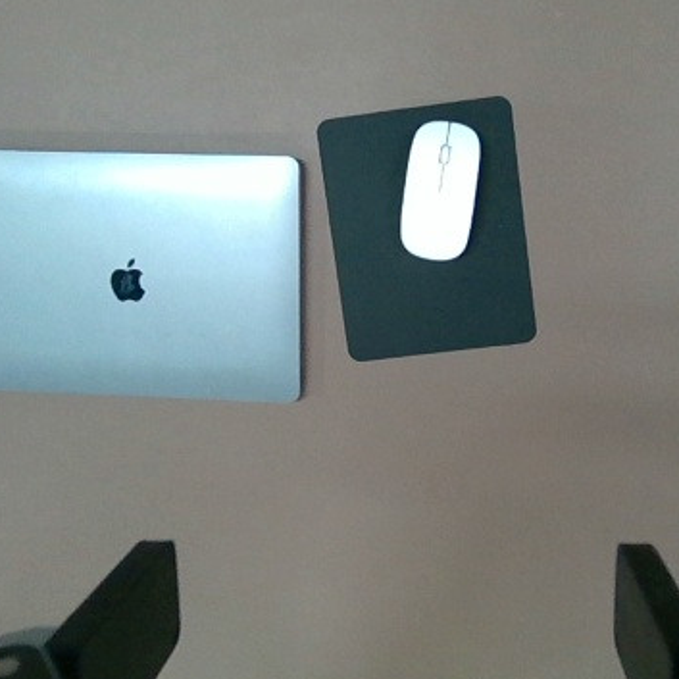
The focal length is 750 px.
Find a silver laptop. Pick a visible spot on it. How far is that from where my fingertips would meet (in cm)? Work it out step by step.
Where the fingertips would meet: at (395, 582), depth ≈ 16.4 cm
Silver laptop: at (122, 274), depth ≈ 64.3 cm
Forward = object depth - fingertip depth = 64.3 - 16.4 = 47.9 cm
Right of the fingertips ≈ -26.7 cm
Down from the fingertips ≈ -8.5 cm
Distance = sqrt(forward^2 + right^2 + down^2) = sqrt(47.9^2 + (-26.7)^2 + (-8.5)^2) = 55.5 cm
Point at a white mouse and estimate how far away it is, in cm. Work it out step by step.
Position in the image: (443, 166)
Opposite edges: (431, 260), (448, 121)
Span in pixels = sqrt((448 - 431)^2 + (260 - 121)^2) = 140 px
Physical span ≈ 11.4 cm
Depth = focal length * physical span / span in pixels = 750 * 11.4 / 140 = 61.1 cm
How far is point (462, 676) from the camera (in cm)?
68.7
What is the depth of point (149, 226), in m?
0.64
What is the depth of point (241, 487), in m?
0.67
